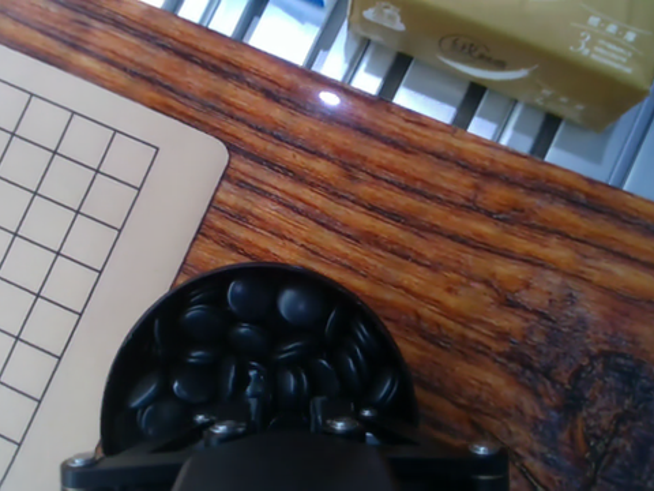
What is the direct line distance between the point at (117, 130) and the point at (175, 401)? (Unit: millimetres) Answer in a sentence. The distance of the point at (117, 130) from the point at (175, 401) is about 139 mm.
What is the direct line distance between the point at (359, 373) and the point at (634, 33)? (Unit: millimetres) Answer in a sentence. The distance of the point at (359, 373) from the point at (634, 33) is about 177 mm.
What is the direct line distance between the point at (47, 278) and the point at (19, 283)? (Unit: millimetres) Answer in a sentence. The distance of the point at (47, 278) from the point at (19, 283) is about 14 mm.
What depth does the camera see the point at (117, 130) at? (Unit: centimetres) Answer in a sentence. The point at (117, 130) sits 30.6 cm from the camera.
